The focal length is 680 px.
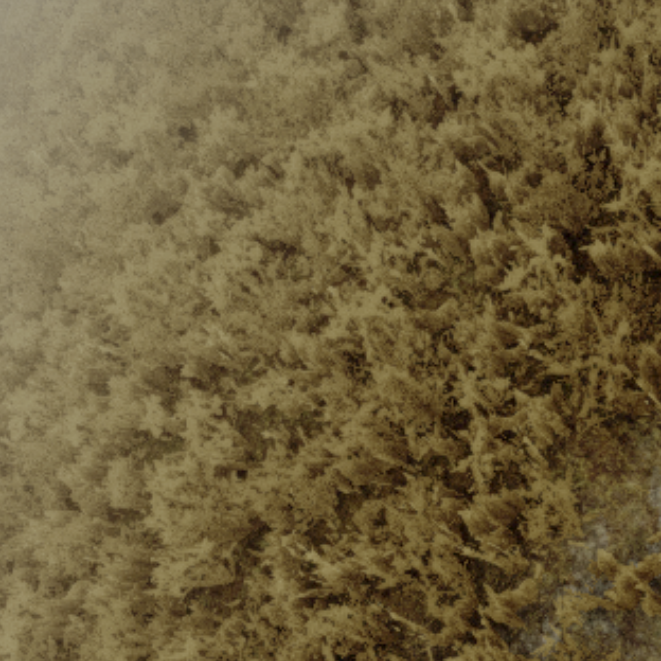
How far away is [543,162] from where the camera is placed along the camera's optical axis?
4795mm

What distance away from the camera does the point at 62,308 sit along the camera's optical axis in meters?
7.88

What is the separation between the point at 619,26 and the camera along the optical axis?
449cm

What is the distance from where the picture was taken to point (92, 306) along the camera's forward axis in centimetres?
745

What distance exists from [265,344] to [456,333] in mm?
1715

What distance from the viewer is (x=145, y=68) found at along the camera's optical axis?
9.14m

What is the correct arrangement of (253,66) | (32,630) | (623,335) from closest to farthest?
(623,335) < (32,630) < (253,66)

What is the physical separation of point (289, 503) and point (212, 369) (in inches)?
75.3

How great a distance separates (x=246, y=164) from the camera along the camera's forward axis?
293 inches

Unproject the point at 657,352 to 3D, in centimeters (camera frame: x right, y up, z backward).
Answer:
(183, -13, -361)

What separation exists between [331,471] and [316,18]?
501cm

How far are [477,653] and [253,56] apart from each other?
6.27 meters

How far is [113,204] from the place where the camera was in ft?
23.9

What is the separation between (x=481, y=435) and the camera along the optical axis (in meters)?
3.91

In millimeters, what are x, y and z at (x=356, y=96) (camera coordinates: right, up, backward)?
(275, 2134, -6351)

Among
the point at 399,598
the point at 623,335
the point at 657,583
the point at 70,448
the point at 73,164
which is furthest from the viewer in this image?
the point at 73,164

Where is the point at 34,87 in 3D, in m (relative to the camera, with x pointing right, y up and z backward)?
(-4.35, 3.59, -10.76)

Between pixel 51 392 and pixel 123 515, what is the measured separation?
2.02m

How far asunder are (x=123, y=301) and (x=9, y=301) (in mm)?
3115

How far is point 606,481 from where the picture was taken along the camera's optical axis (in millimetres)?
3613

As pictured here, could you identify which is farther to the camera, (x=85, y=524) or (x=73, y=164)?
(x=73, y=164)

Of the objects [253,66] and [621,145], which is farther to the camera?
[253,66]

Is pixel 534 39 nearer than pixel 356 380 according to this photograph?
No
